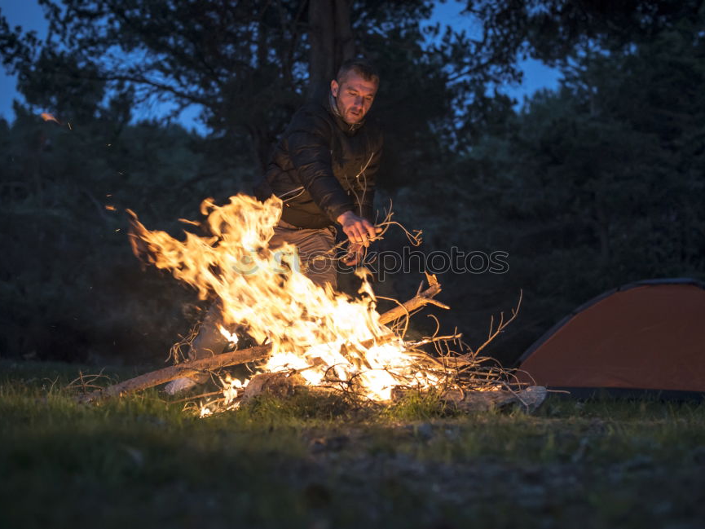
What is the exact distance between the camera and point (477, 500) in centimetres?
277

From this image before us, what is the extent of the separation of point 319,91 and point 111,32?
5106 mm

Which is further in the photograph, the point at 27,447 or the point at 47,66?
the point at 47,66

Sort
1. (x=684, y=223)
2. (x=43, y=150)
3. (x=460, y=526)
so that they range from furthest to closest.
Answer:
1. (x=43, y=150)
2. (x=684, y=223)
3. (x=460, y=526)

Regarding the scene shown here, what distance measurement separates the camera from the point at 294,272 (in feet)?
17.3

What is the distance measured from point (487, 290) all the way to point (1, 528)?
16.1 m

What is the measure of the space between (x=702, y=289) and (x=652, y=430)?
3938mm

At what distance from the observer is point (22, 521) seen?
2.39 meters

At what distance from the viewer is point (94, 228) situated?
19.3 m

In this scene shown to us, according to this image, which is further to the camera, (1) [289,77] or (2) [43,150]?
(2) [43,150]

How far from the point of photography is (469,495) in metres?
2.82

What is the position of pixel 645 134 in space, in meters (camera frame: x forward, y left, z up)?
(20.12, -8.53, 3.79)

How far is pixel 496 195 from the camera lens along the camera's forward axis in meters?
19.2

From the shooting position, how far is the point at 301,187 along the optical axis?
5485 millimetres

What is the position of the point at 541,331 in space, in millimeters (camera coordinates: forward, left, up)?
(14848, -4043, -1429)

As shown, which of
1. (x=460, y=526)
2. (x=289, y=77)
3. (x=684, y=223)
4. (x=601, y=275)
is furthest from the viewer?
(x=684, y=223)

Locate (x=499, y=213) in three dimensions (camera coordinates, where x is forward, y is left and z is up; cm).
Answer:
(1901, -401, 138)

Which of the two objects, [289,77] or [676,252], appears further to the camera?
[676,252]

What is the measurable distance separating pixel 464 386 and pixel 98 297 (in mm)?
12473

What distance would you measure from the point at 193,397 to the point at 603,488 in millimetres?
3046

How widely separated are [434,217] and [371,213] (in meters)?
17.3

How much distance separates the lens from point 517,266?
17153 millimetres

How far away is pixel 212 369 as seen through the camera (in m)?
5.46
